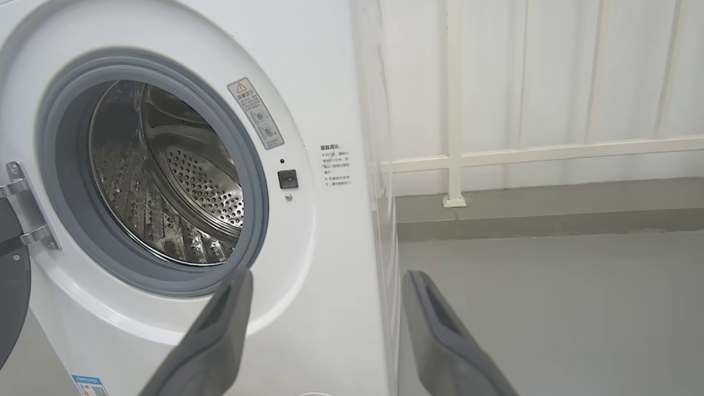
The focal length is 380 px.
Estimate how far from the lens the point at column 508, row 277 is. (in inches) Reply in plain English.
Relative to the camera, the point at column 508, row 277 sits at a depth of 40.7 in.

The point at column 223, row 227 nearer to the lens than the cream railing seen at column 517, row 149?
yes

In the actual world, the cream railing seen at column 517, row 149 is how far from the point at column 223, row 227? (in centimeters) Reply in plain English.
The distance separating the cream railing seen at column 517, row 149 and the point at column 223, row 227 is roughly 96.6 cm.

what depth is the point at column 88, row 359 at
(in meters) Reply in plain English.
The z-distance from the camera to the point at column 88, row 359 is 0.602 m.

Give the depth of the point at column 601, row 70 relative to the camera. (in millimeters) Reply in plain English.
The camera sees the point at column 601, row 70 at a depth of 1197 mm.

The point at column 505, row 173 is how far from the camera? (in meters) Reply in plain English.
The camera is separated from the point at column 505, row 173 by 1.423 m.

